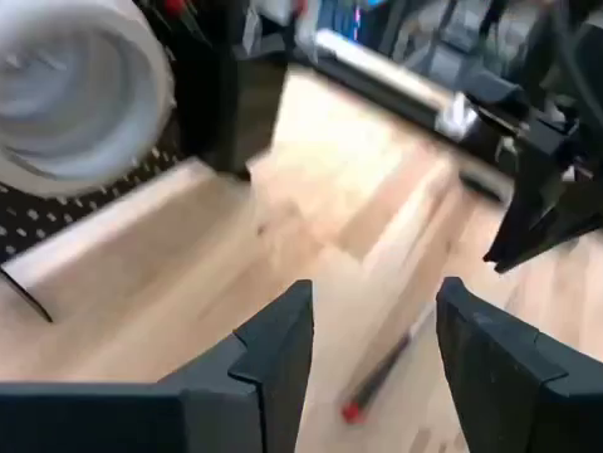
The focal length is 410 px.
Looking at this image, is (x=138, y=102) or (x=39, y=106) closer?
(x=39, y=106)

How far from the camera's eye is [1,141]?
18.9cm

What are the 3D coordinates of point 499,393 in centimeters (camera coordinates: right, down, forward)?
(3.5, 2.9, 6.8)

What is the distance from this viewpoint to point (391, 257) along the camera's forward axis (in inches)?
19.38

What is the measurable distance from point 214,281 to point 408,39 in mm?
2711

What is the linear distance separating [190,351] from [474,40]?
3302 millimetres

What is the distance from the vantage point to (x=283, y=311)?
8.5 cm

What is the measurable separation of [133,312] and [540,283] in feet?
1.596

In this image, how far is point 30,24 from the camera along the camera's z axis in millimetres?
175

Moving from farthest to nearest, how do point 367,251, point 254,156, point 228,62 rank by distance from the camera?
point 367,251, point 254,156, point 228,62

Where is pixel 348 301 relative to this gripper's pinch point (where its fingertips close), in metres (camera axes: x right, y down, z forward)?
(0.031, 0.061, 0.331)

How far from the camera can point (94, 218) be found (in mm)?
450

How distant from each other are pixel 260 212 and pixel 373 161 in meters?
0.212

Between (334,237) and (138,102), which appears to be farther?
(334,237)

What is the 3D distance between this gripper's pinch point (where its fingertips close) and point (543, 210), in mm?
178

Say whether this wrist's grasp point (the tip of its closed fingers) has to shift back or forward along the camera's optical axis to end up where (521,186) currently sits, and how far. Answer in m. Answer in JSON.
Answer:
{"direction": "forward", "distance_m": 0.131}

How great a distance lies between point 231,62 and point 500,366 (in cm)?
31.1

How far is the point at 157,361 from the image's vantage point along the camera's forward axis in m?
0.362

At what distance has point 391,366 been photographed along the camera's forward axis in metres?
0.395

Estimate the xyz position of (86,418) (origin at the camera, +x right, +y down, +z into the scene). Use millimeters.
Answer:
(-19, 17, 37)

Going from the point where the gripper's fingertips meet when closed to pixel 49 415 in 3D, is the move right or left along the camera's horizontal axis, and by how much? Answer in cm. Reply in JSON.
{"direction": "left", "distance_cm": 4.3}

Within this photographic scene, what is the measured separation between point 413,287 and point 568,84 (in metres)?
0.317

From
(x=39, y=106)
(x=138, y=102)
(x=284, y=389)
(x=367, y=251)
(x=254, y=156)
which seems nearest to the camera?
(x=284, y=389)

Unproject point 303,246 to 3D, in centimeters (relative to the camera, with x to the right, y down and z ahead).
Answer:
(0.3, 2.3, 47.9)

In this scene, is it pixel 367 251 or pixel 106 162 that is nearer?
pixel 106 162

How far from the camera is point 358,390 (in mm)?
373

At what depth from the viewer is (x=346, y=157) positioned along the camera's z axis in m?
0.610
